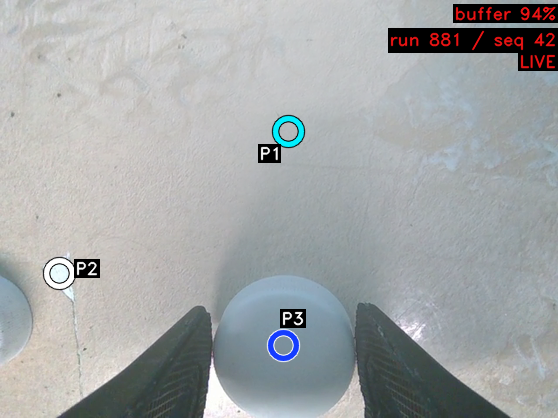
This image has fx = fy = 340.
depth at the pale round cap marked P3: 8.9 cm
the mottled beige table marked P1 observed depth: 9.7 cm
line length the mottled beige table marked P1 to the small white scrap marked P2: 8.3 cm
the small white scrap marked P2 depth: 10.6 cm
